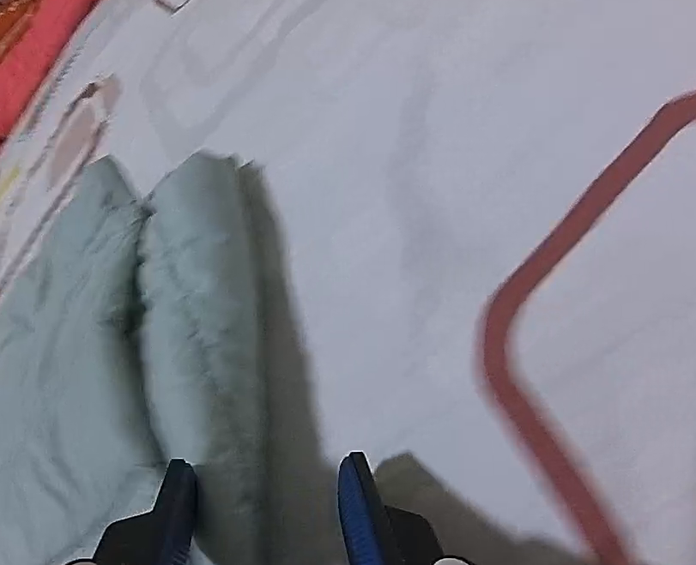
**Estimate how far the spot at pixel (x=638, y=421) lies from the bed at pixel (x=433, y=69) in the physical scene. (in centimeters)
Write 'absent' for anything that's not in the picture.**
Roughly 13.3 cm.

